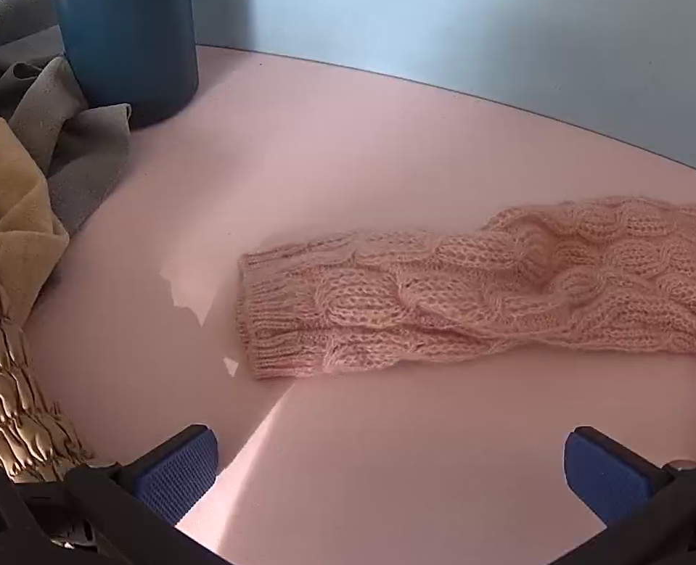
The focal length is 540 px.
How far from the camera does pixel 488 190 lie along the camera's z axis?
0.235 meters

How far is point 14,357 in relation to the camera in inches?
5.18

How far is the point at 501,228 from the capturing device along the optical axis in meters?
0.178

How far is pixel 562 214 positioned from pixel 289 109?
0.141 meters

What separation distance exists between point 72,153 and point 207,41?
0.121m

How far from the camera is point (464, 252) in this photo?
17.1 cm

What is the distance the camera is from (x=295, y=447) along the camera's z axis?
0.524ft

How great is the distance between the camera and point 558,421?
0.170 m

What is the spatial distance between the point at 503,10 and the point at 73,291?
0.747 feet

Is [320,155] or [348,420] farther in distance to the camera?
[320,155]

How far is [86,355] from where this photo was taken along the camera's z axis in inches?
6.78

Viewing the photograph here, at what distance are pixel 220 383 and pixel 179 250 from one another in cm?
6.0

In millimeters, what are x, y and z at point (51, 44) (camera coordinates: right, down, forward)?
(-175, -139, 262)

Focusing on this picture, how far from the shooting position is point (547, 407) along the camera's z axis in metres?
0.173

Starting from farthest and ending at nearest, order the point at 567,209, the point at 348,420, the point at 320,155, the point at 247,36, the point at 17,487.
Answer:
1. the point at 247,36
2. the point at 320,155
3. the point at 567,209
4. the point at 348,420
5. the point at 17,487

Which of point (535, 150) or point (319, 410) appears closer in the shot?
point (319, 410)

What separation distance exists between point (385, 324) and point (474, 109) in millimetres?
157

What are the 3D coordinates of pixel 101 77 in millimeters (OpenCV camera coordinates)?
(-114, -94, 220)

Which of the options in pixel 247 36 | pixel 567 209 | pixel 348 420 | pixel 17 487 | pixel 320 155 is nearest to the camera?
pixel 17 487

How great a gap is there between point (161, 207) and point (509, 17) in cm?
18.4

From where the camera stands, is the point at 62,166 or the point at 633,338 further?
the point at 62,166

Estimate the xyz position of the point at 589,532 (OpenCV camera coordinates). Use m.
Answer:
(0.075, 0.079, 0.146)

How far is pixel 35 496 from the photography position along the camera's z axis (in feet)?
0.264
